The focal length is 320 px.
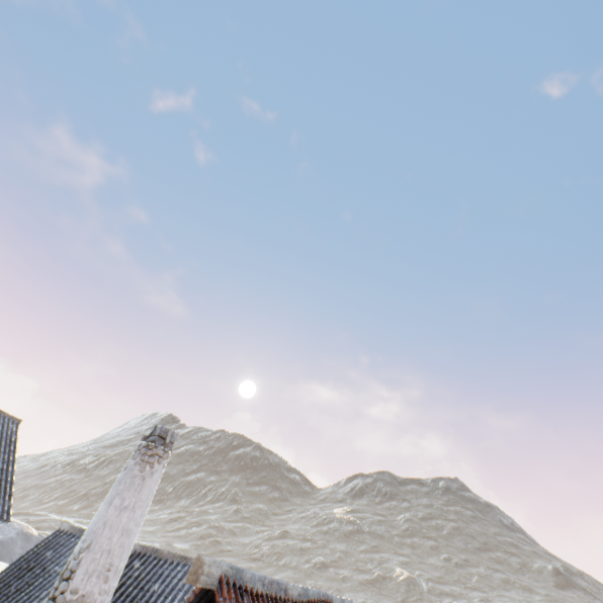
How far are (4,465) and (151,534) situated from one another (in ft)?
202

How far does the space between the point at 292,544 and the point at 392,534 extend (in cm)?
2553

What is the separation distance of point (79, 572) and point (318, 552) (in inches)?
2593

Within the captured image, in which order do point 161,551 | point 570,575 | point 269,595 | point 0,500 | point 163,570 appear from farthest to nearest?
1. point 570,575
2. point 0,500
3. point 161,551
4. point 163,570
5. point 269,595

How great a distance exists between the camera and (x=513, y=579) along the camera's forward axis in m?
57.8

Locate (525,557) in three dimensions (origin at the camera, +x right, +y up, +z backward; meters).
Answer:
(49.27, -56.87, -69.66)

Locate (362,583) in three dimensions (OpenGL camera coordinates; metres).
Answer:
(9.32, -43.15, -48.23)

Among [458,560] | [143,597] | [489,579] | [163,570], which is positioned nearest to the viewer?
[143,597]

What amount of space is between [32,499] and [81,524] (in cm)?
4251

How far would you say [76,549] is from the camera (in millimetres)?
5658

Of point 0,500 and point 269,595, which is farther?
point 0,500

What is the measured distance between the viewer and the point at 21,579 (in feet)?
26.3

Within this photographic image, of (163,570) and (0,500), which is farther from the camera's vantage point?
(0,500)

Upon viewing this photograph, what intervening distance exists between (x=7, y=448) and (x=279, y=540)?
63630mm

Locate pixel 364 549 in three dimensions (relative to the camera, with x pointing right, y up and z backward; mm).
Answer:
(12205, -48273, -61269)

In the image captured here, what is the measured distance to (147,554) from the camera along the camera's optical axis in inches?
325

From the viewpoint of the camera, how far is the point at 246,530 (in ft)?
216

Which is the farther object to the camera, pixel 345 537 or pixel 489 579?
pixel 345 537

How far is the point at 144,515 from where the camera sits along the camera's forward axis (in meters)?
6.31

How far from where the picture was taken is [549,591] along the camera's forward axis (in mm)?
56194

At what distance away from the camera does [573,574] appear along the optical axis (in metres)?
67.9

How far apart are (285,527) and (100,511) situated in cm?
7859

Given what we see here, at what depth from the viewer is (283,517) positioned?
77170 mm
